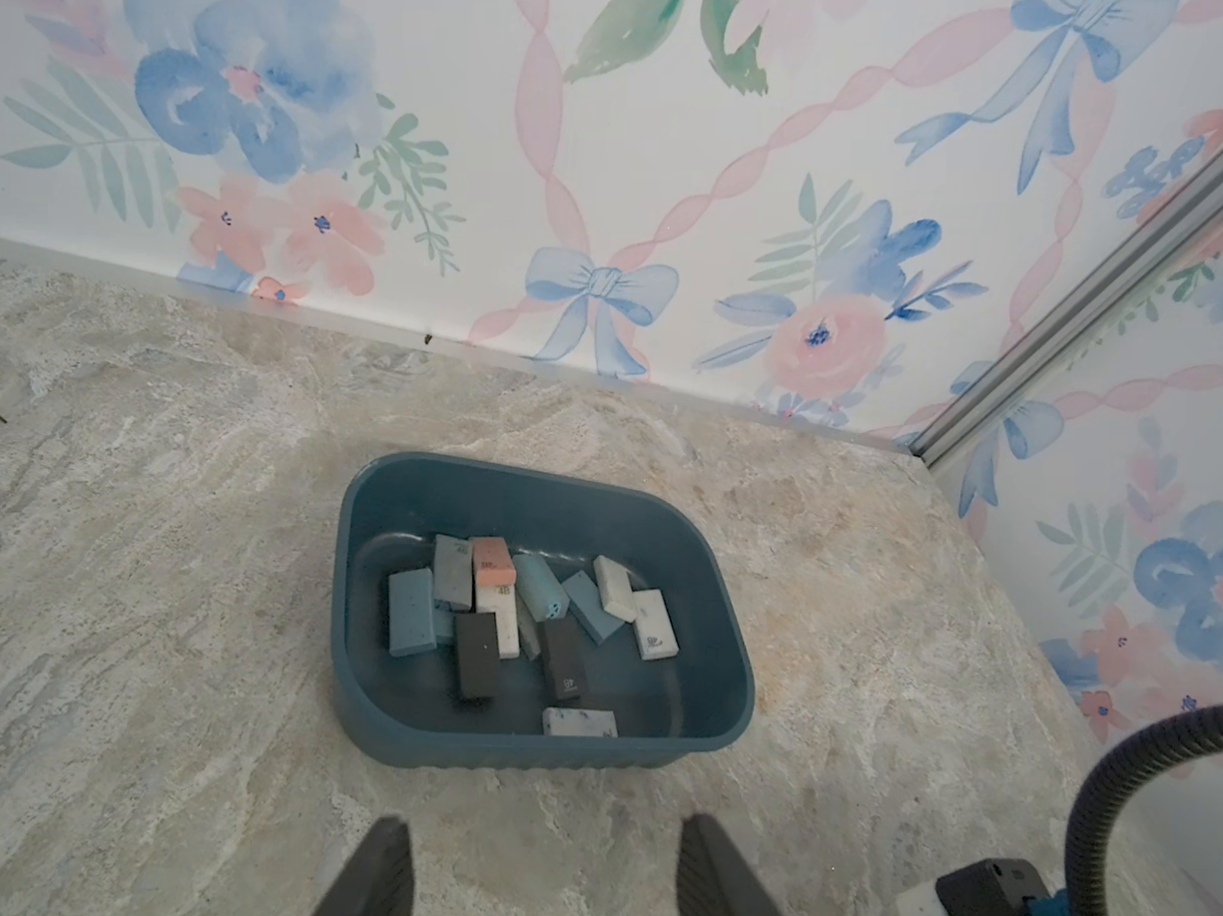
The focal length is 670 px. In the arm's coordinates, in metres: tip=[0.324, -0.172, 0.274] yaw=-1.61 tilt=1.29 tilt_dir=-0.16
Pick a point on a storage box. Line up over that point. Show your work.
Storage box: at (536, 749)
Going straight down, the gripper lands: below the image
Gap right in the image: about 0.077 m
Gap up in the image: about 0.104 m
Image right, in the arm's axes = (cos(yaw), sin(yaw)) = (cos(-1.61), sin(-1.61)) = (-0.039, -0.999)
Image up, in the arm's axes = (-sin(yaw), cos(yaw)) = (0.999, -0.039)
Move = gap right * image right + gap up * image up = 0.077 * (-0.039, -0.999) + 0.104 * (0.999, -0.039) = (0.101, -0.081) m
Target = tip + move = (0.324, -0.172) + (0.101, -0.081) = (0.425, -0.253) m
Length of the move = sqrt(0.101^2 + (-0.081)^2) = 0.129 m
Lined up before the move (within 0.02 m)? 0.129 >= 0.02, so no
